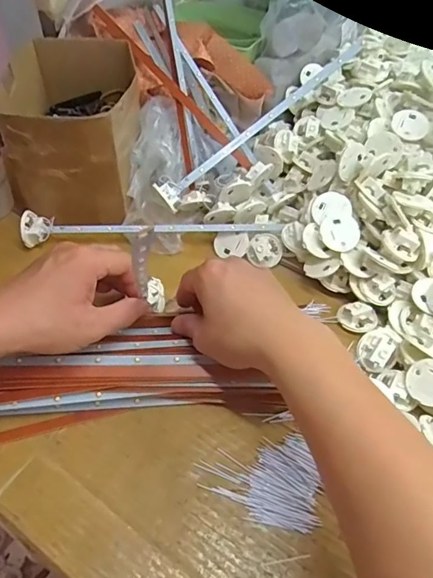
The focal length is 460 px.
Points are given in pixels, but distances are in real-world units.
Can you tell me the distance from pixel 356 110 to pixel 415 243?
0.200 meters

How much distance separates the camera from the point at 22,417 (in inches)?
14.93

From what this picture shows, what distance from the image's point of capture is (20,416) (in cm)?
37.9

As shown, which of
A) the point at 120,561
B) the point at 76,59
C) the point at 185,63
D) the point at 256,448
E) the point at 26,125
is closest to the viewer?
the point at 120,561

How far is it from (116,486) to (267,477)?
117 millimetres

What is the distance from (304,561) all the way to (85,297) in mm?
249

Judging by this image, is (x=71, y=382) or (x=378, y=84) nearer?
(x=71, y=382)

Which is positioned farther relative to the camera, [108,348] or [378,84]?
[378,84]

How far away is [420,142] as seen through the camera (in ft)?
1.567

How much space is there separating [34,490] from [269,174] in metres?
0.392

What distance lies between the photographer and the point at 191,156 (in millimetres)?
528

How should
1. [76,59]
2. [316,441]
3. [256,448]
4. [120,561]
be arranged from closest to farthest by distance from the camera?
[316,441]
[120,561]
[256,448]
[76,59]

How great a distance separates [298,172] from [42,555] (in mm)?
437

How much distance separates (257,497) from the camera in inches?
13.58

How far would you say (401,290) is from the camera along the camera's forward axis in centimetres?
45.4

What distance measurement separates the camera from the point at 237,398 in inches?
14.92

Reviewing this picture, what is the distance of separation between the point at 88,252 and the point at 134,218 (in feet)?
0.575

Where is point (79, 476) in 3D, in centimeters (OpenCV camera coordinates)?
(-10.6, 14.4, 35.0)

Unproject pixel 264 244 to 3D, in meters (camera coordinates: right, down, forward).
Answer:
(0.052, -0.047, 0.488)

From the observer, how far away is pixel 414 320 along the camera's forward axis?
16.72 inches

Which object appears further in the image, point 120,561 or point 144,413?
point 144,413

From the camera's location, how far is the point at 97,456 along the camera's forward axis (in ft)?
1.181

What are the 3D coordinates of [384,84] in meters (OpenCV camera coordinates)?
(0.195, -0.238, 0.529)
